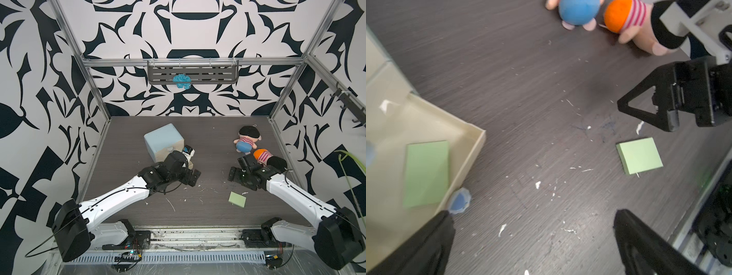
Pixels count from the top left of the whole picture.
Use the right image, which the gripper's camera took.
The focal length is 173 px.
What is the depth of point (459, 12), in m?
0.36
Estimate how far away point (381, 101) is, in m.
0.19
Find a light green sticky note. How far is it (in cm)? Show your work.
Location: (426, 174)
Endpoints: (404, 174), (449, 174)
Apparent span = 449 - 404 = 45 px
Physical span ≈ 5.9 cm
Depth = focal length * physical span / apparent span = 173 * 5.9 / 45 = 22.7 cm
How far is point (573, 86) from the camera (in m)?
0.35
